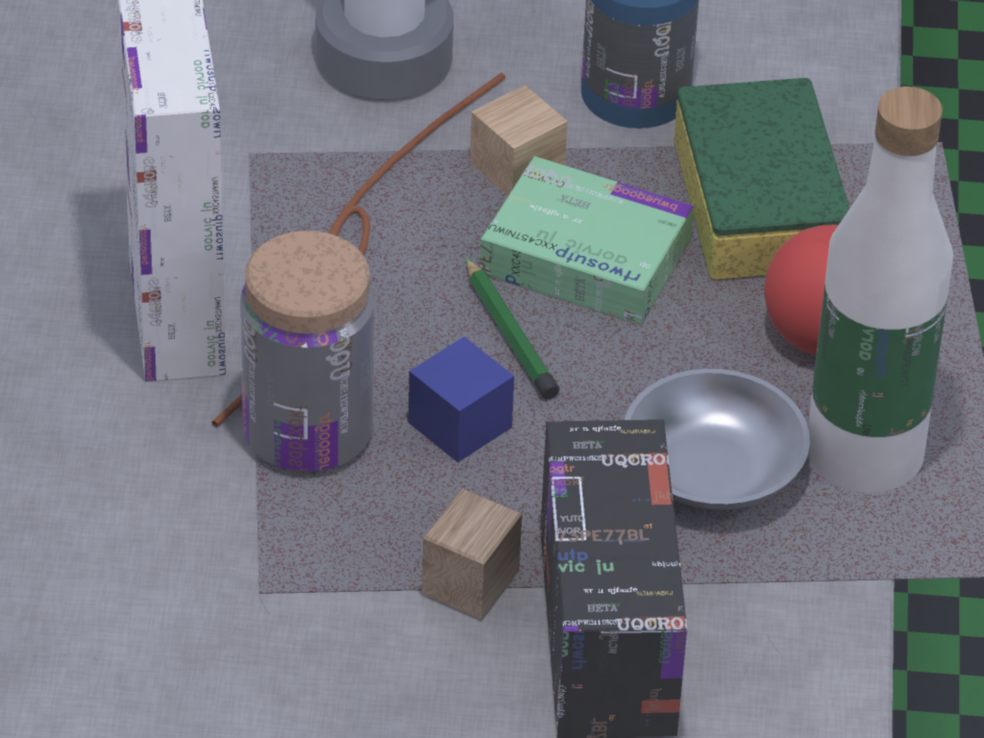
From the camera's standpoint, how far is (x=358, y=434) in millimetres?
2114

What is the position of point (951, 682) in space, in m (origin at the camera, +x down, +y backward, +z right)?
(0.237, -3.198, 0.347)

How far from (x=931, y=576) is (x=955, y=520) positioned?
4.0 centimetres

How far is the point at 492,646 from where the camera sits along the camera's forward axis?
204.5 centimetres

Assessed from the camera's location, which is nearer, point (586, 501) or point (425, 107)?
point (586, 501)

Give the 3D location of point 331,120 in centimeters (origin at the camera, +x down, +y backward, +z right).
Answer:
(-13.5, -230.9, -8.8)

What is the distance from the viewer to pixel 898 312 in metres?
2.034

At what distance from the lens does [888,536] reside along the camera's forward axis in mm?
2102

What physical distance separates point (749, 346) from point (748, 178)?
95 mm

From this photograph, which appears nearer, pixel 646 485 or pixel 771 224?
pixel 646 485

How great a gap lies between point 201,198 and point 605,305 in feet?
0.794

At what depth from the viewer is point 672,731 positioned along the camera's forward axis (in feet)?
6.576

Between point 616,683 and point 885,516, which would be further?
point 885,516

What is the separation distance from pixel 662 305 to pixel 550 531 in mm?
225

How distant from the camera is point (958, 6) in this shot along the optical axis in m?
3.754

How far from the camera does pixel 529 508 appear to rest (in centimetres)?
210.9

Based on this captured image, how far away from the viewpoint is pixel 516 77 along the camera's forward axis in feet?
7.672
